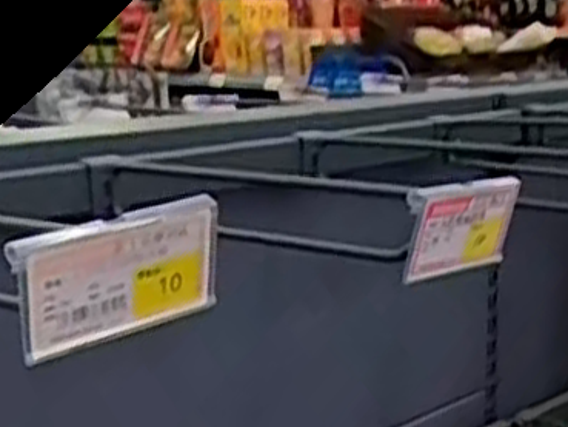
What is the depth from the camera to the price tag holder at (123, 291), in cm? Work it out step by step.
Edges: (18, 304), (215, 256)
Real size across the line of sight: about 7.3 cm
Apparent size = sqrt((215 - 18)^2 + (304 - 256)^2) = 203 px
Focal length: about 1070 px
Depth = focal length * real size / apparent size = 1070 * 7.3 / 203 = 38.5 cm
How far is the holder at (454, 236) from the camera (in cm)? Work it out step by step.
Edges: (406, 199), (517, 199)
Real size across the line of sight: about 5.4 cm
Apparent size = 517 - 406 = 111 px
Depth = focal length * real size / apparent size = 1070 * 5.4 / 111 = 52.1 cm
